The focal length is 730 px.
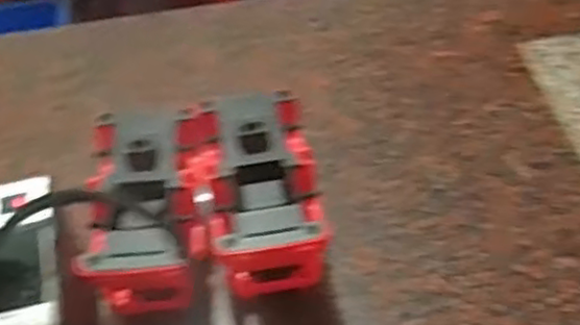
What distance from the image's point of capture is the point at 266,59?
29.47 inches

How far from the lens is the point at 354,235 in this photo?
1.970ft

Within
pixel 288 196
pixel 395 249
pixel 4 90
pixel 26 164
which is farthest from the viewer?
pixel 4 90

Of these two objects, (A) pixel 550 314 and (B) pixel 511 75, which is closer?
(A) pixel 550 314

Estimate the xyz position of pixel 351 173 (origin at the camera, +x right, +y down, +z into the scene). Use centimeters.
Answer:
(5.3, 1.0, 64.0)

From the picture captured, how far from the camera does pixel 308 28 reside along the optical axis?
2.554 ft

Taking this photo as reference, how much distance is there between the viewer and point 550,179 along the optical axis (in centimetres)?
62.5

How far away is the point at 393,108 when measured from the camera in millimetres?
693

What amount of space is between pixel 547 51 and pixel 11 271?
544mm

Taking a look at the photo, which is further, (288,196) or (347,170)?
(347,170)

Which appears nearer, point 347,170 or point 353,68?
point 347,170

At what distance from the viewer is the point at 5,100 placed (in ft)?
2.401

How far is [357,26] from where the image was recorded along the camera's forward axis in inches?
30.52

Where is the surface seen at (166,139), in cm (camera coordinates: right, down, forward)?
(-9.5, -1.8, 55.4)

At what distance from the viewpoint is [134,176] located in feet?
1.723

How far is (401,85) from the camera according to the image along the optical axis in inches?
28.21

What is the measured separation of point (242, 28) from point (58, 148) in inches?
9.23

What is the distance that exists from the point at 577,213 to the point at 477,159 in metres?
0.094

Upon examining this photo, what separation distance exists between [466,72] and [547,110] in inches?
3.44

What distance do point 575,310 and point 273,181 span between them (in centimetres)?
24.3

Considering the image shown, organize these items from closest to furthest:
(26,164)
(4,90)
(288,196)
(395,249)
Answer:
(288,196)
(395,249)
(26,164)
(4,90)

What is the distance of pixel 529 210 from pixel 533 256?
44 mm

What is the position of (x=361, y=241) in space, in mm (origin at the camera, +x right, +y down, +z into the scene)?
(58, 65, 596)
